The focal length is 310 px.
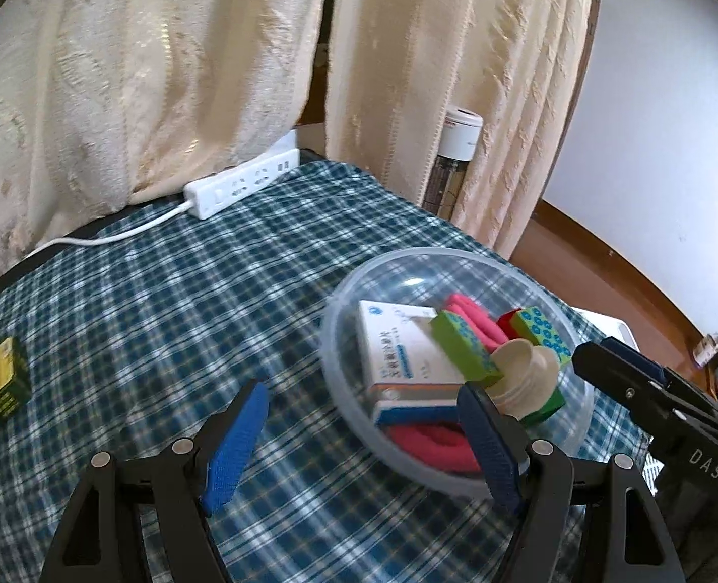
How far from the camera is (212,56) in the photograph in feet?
0.977

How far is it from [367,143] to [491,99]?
0.419 meters

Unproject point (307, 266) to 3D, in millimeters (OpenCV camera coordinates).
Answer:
(-51, -25, 305)

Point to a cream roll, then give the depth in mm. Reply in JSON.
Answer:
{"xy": [521, 367], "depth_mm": 179}

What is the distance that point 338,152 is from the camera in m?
0.546

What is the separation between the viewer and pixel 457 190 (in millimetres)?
663

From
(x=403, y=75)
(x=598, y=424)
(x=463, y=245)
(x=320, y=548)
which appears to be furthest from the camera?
(x=403, y=75)

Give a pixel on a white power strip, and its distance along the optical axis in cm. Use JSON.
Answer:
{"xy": [239, 186], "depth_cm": 37.5}

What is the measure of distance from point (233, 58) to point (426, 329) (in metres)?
0.380

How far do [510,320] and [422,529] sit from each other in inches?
7.15

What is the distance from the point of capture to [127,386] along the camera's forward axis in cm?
18.3

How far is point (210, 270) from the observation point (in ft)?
0.936

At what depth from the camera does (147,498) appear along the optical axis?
54 mm

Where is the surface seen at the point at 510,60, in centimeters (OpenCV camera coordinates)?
(38.4, -59.6, 55.9)

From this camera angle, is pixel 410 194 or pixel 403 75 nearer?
pixel 403 75

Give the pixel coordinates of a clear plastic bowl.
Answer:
(410, 257)

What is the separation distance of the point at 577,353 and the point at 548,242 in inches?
89.94

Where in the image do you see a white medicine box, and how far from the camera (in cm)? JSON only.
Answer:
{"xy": [400, 352], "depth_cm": 20.1}

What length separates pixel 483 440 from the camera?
83mm

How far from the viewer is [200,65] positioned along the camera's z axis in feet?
0.988

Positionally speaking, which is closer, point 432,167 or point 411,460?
point 411,460
